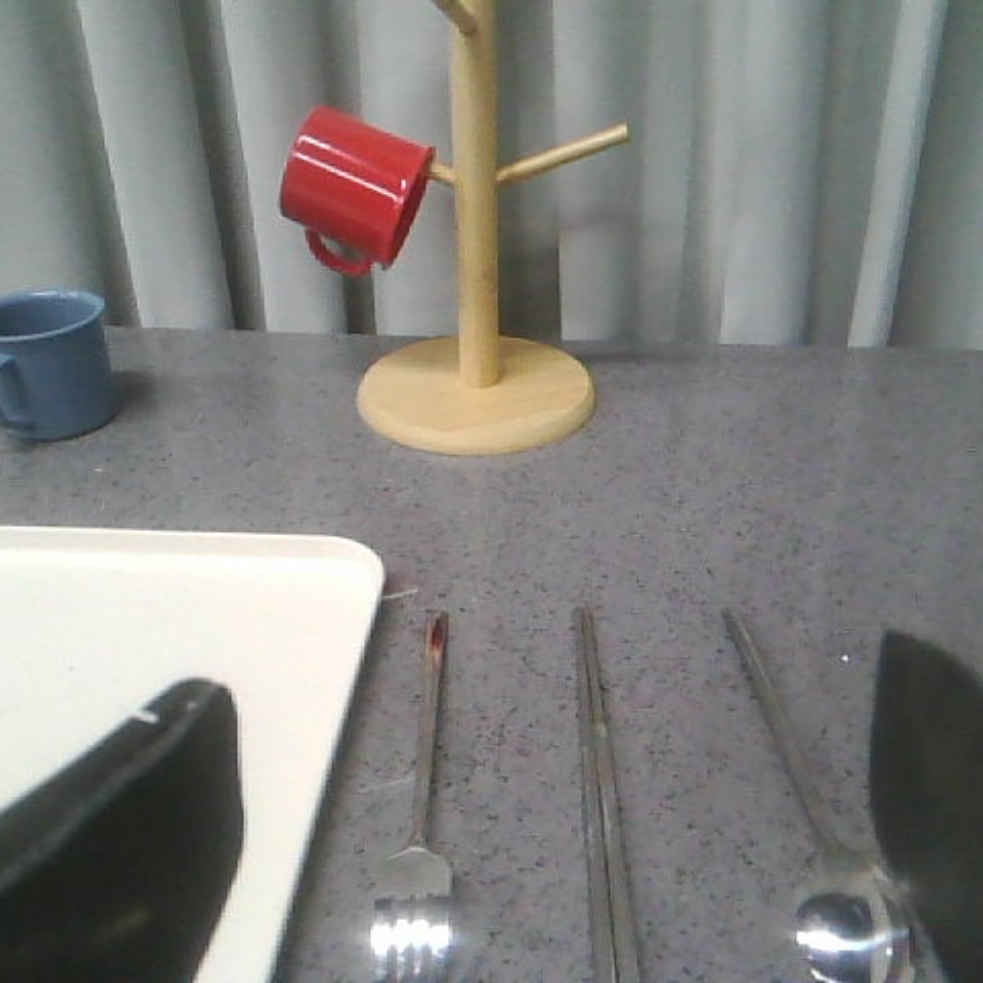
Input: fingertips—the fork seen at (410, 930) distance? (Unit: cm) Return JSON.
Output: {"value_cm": 23.7}
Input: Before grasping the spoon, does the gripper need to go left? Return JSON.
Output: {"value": false}
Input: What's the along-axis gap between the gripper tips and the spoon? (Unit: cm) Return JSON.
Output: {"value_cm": 15.7}
